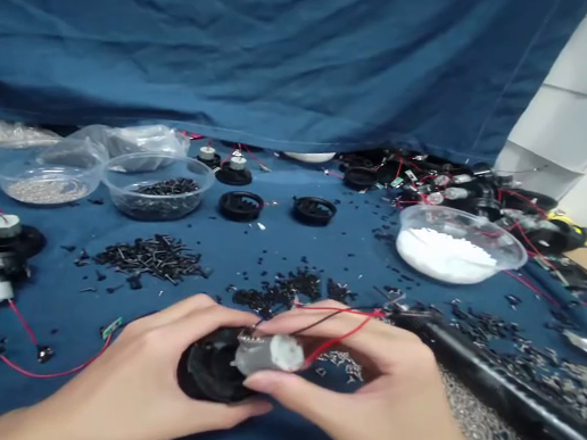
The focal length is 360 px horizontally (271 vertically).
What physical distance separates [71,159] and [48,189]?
8.6cm

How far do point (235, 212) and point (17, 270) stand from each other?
0.249 metres

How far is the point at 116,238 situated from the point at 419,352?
321 millimetres

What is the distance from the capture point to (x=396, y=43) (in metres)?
0.528

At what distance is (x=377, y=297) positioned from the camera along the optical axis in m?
0.408

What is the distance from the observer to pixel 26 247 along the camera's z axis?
1.084 feet

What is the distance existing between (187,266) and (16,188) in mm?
252

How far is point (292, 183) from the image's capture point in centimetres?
60.1

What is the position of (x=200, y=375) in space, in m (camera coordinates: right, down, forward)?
(-0.056, 0.119, 0.223)

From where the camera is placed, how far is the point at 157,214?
1.337 feet

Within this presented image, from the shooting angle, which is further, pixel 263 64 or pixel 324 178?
pixel 324 178

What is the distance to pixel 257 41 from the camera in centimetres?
48.9

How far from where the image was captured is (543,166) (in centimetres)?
64.2

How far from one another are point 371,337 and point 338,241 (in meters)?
0.288

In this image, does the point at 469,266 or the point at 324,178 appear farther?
the point at 324,178

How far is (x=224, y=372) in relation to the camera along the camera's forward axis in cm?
23.2

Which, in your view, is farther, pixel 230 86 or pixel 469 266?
pixel 230 86

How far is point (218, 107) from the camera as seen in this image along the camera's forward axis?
533 mm

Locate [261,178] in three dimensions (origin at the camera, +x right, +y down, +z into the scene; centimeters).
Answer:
(-5.5, -9.2, 59.3)

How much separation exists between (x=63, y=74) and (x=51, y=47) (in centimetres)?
4.7

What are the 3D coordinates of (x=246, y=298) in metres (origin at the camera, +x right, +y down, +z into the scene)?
(-0.047, 0.100, 0.363)
